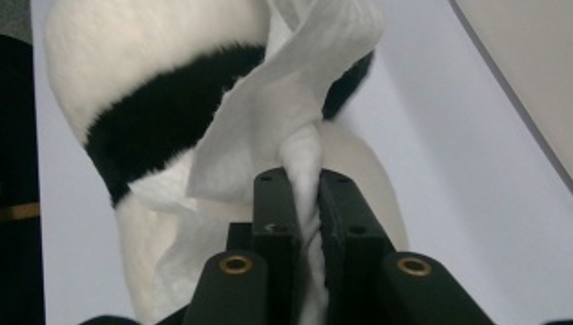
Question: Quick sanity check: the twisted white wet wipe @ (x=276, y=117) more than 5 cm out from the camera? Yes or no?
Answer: yes

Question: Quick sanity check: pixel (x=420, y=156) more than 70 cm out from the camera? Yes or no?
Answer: no

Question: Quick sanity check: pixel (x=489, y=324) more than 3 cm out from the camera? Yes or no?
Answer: yes

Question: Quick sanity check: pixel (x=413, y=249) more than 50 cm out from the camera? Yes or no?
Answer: no

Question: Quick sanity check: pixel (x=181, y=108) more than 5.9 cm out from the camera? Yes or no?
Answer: yes

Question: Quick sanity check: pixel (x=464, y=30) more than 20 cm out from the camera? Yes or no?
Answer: yes

